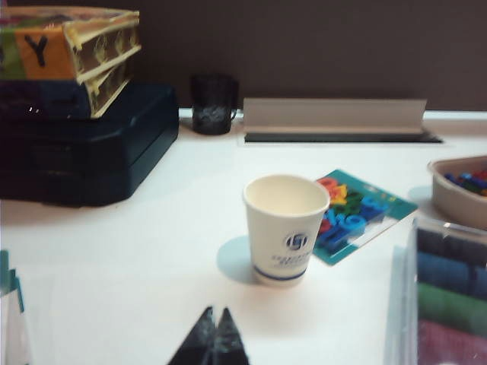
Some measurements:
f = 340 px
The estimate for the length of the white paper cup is 10 cm.
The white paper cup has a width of 6 cm.
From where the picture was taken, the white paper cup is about 28 cm away.
